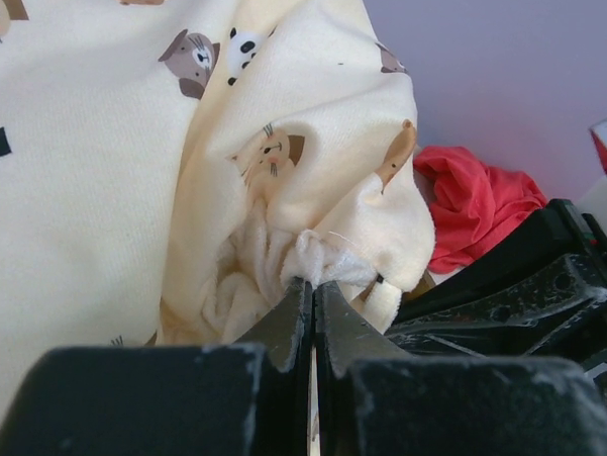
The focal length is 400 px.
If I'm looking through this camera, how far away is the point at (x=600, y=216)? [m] Roughly 0.184 m.
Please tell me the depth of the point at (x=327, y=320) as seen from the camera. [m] Roughly 0.096 m.
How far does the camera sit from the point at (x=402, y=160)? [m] 0.136 m, roughly.
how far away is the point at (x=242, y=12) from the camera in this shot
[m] 0.152 m.
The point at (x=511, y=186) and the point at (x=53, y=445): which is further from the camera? The point at (x=511, y=186) is further.
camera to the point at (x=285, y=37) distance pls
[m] Approximately 0.148 m.
